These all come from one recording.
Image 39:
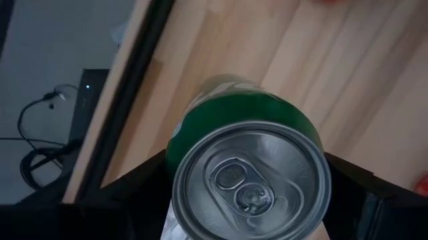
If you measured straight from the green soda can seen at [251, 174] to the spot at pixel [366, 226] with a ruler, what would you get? ~0.038m
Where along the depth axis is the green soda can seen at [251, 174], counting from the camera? ~0.078m
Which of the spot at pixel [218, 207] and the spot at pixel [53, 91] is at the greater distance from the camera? the spot at pixel [53, 91]
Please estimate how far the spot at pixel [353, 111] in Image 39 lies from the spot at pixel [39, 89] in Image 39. ~1.432m
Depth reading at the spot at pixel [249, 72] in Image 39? ~0.258m
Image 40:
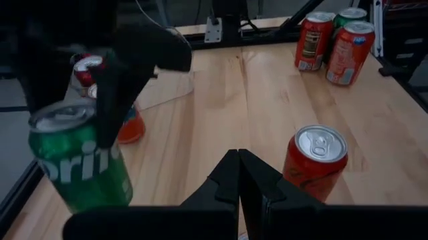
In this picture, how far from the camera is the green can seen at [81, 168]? ~0.178m
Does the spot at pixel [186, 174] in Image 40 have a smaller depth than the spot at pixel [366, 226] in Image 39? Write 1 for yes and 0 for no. 0
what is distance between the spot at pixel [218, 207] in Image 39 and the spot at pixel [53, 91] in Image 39 ~1.383m
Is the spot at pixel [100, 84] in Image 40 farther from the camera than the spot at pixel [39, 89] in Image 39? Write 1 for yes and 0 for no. 0
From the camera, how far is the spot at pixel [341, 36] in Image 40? ~0.422m
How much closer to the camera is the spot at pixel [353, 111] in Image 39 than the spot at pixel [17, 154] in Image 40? 1.378m
